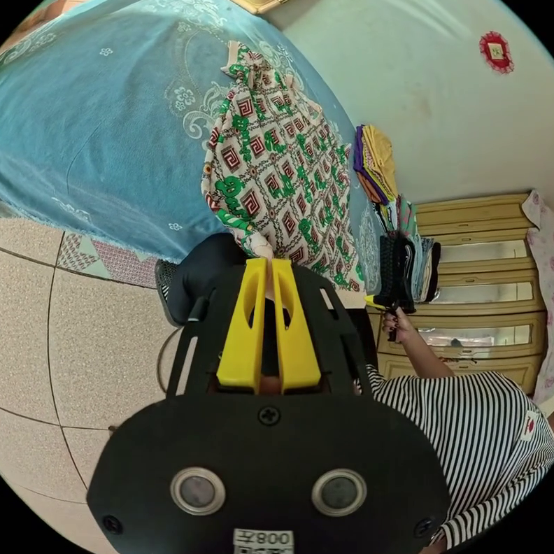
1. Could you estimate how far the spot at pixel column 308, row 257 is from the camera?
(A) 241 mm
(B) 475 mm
B
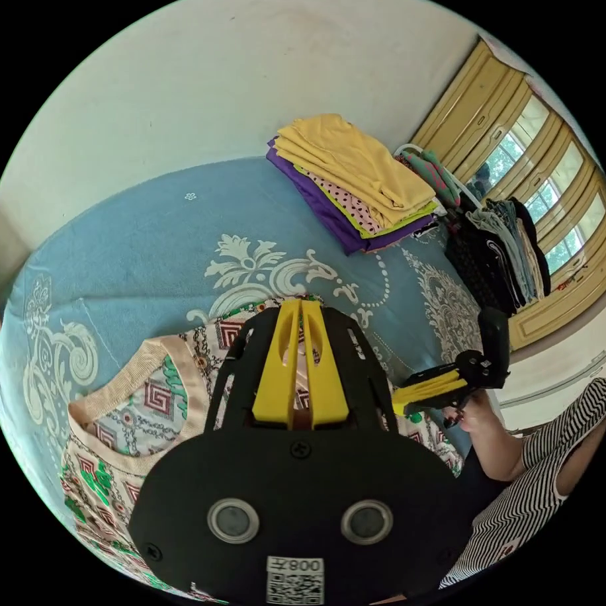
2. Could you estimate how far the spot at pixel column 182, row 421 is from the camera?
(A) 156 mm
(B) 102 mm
A
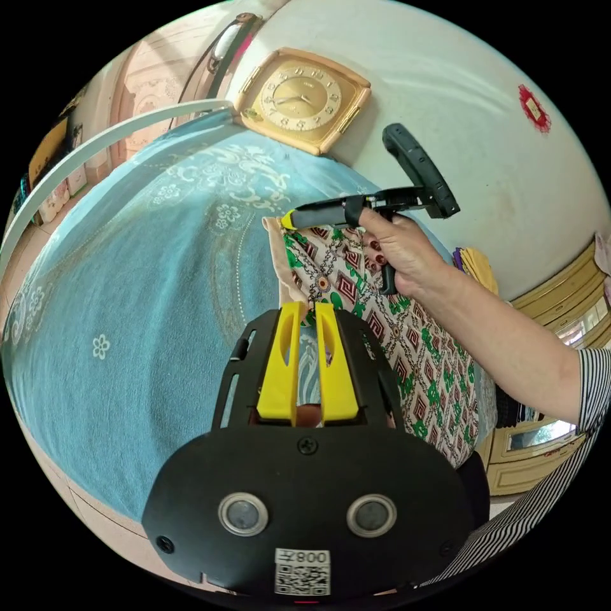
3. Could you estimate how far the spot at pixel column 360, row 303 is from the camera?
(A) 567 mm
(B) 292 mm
B
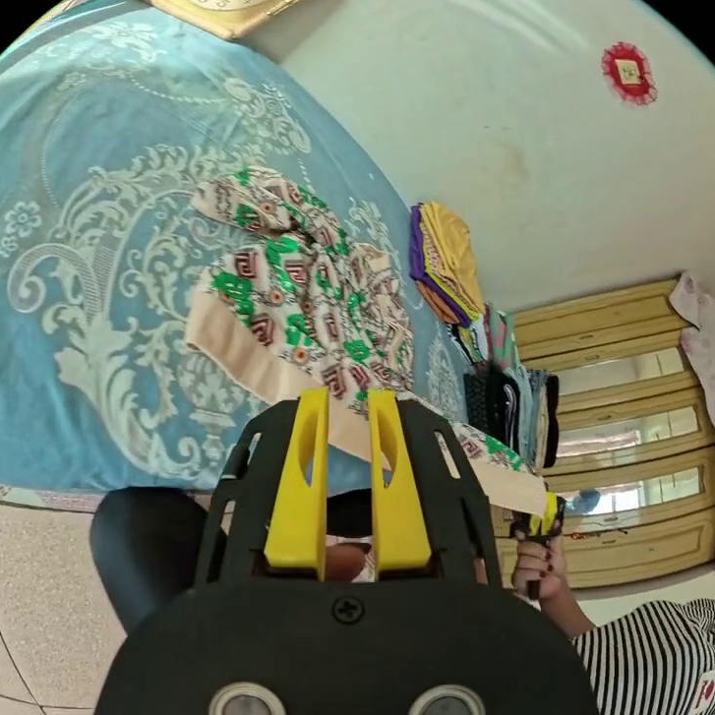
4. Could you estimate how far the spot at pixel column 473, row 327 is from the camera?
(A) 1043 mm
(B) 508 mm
A
